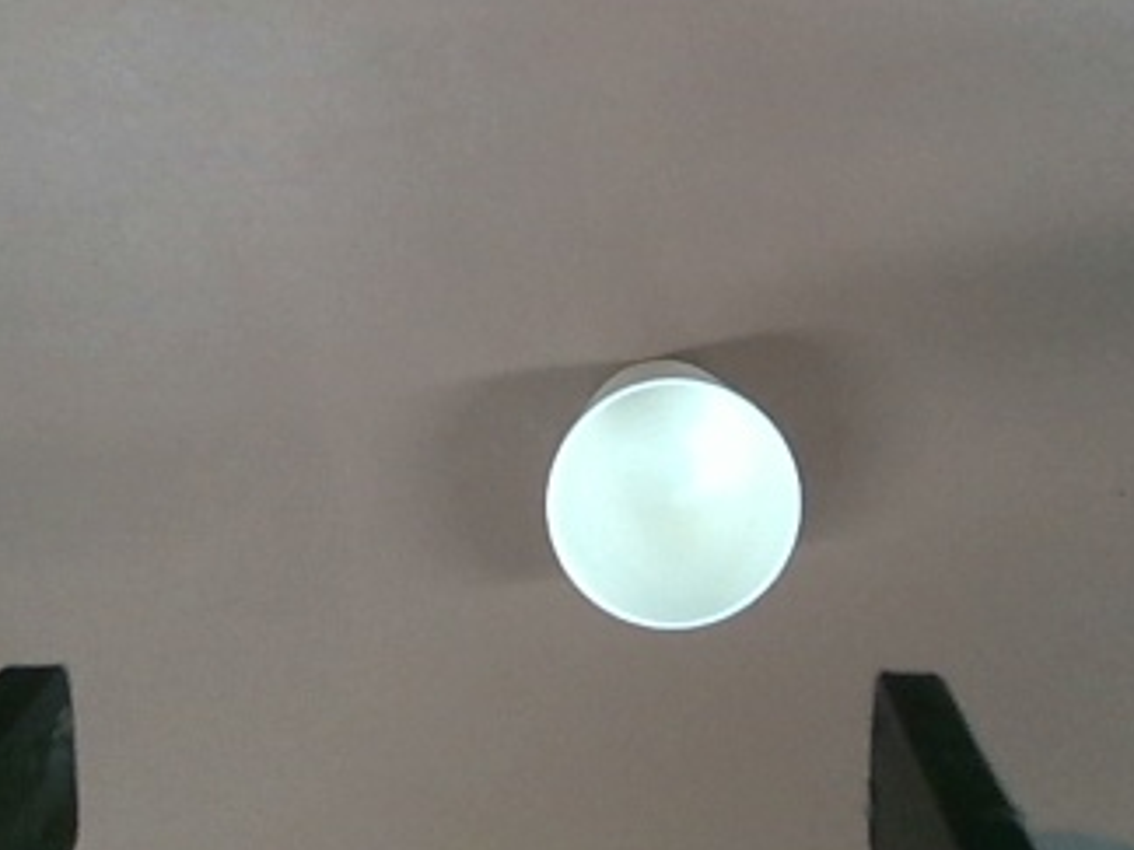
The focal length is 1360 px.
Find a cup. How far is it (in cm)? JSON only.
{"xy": [673, 487], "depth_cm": 46.5}
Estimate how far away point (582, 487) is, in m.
0.433
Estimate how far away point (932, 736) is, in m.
0.134
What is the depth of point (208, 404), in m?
0.496
